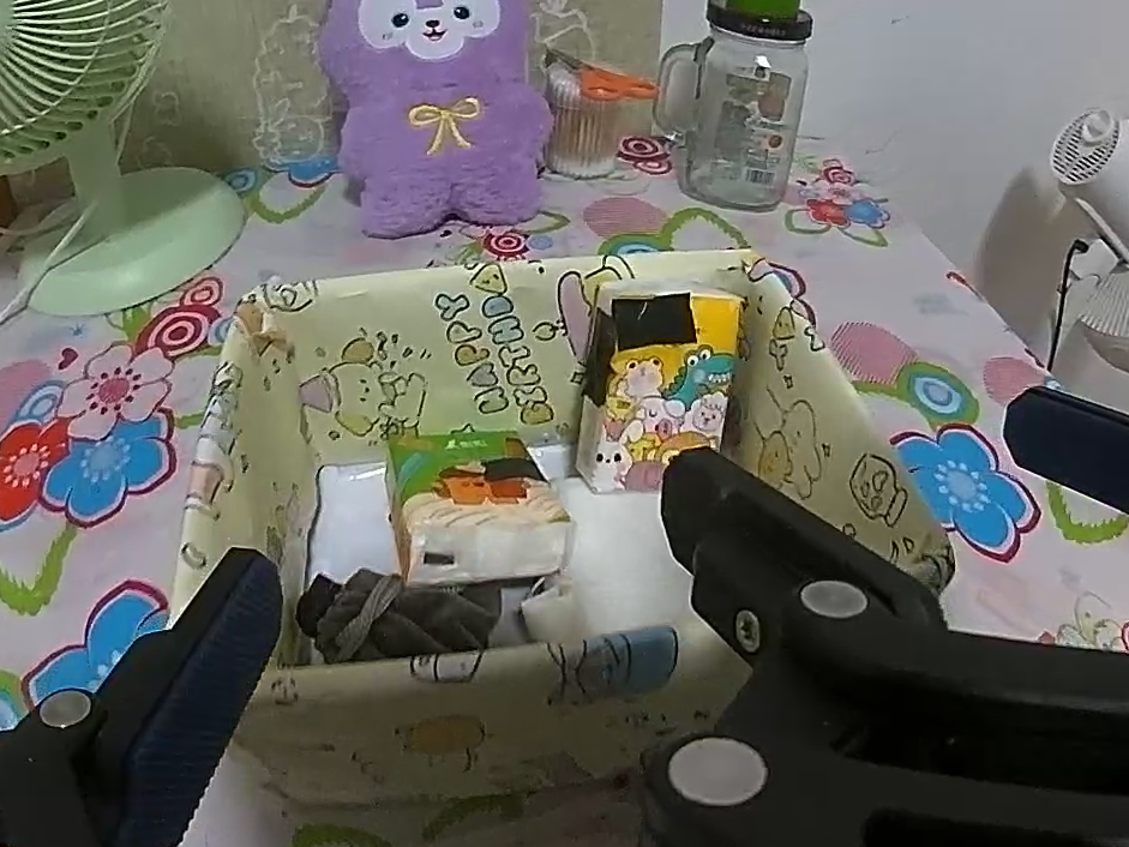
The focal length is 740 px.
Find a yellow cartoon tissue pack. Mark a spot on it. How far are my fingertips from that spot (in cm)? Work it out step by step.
Where the fingertips would meet: pixel (532, 551), depth ≈ 13.1 cm
Yellow cartoon tissue pack: pixel (665, 385), depth ≈ 25.7 cm
Forward = object depth - fingertip depth = 25.7 - 13.1 = 12.6 cm
Right of the fingertips ≈ 4.6 cm
Down from the fingertips ≈ -2.5 cm
Straight-line distance = sqrt(forward^2 + right^2 + down^2) = sqrt(12.6^2 + 4.6^2 + (-2.5)^2) = 13.6 cm
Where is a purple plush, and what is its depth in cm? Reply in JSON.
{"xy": [434, 73], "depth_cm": 42.4}
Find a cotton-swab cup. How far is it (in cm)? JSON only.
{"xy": [587, 119], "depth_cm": 50.1}
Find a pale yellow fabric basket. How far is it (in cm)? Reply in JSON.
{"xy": [476, 733], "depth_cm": 15.2}
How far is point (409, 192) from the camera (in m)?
0.44
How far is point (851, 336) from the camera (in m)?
0.39
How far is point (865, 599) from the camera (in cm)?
6.9
